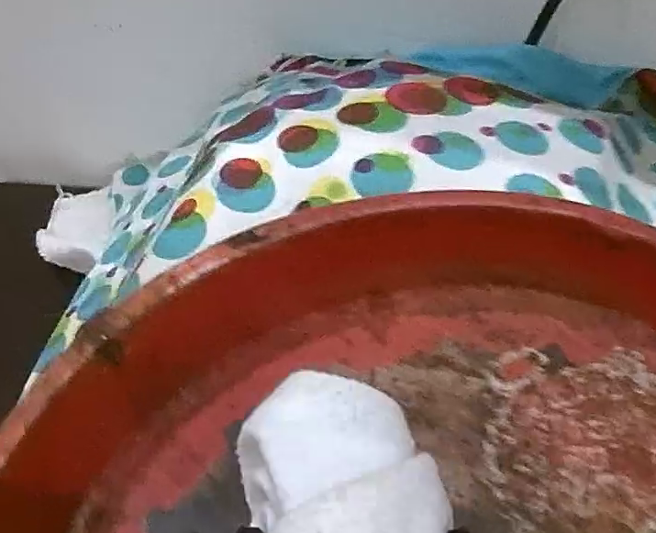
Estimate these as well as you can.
The distance from the camera to pixel (449, 167) is 23 centimetres.
The range offset of pixel (65, 28) beyond pixel (639, 283) is 20 centimetres.
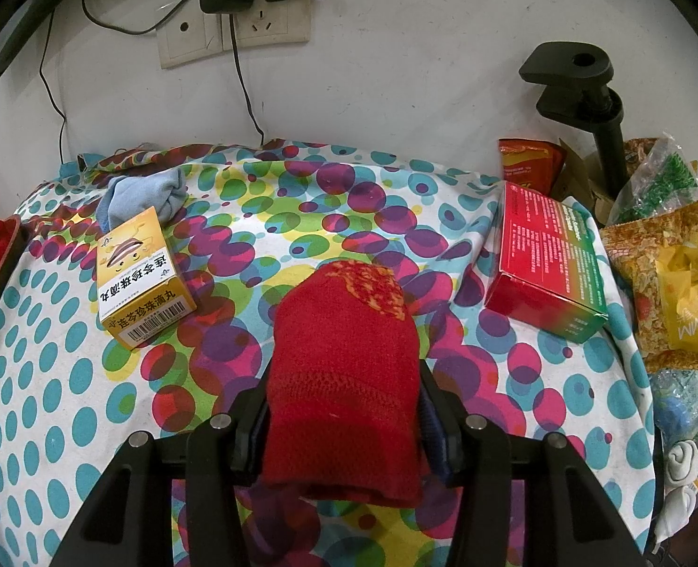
The distance from the camera to the yellow box at (142, 287) is 12 centimetres.
The range offset of pixel (219, 233) beyond the red sock at (348, 351) is 10 centimetres.
